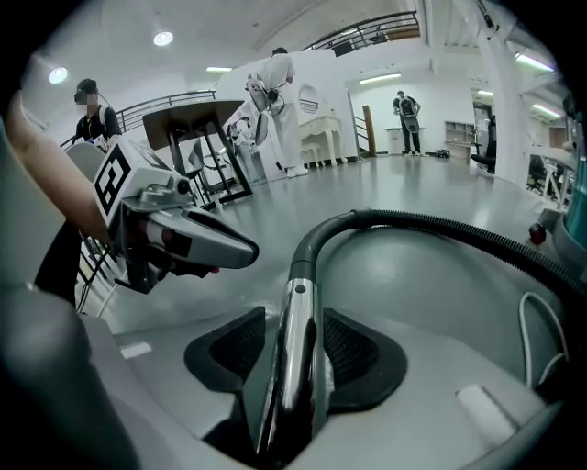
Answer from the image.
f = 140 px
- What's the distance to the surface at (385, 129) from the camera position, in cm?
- around 298.3 cm
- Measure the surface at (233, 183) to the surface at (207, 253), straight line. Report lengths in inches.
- around 153.6 in
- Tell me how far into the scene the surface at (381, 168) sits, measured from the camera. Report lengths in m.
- around 1.144 m
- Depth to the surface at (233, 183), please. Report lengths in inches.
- around 133.4 in
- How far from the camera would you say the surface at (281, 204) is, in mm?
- around 680 mm
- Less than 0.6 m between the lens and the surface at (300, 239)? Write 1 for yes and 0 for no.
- 1
